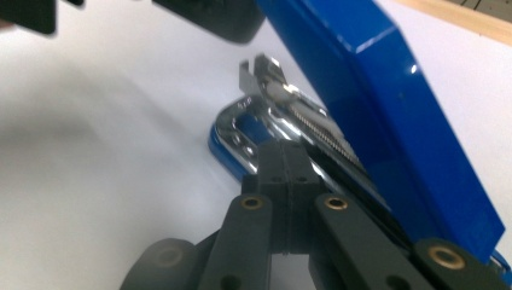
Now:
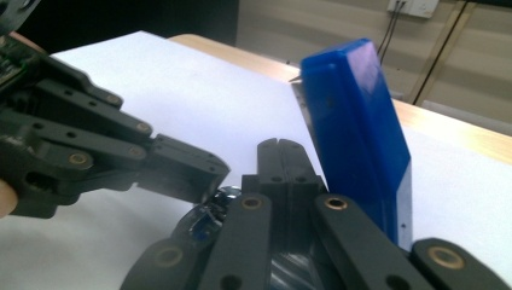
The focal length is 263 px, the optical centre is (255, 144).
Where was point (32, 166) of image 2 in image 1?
moved
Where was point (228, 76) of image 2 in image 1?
out of view
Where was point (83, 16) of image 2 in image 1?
out of view
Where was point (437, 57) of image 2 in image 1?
out of view
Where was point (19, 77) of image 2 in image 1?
out of view
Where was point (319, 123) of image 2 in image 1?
moved
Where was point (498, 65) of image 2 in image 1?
out of view
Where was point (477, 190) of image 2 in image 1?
out of view
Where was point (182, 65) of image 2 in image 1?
out of view
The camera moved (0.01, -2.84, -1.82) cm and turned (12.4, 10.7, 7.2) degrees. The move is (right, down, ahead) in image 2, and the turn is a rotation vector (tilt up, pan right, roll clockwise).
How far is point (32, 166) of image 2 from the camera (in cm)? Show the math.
Same point in image 1: it moved, so can't triangulate
Estimated depth ≈ 8.4 cm
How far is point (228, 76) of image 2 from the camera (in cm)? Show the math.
Same point in image 1: out of view, so can't triangulate
Estimated depth ≈ 32.6 cm
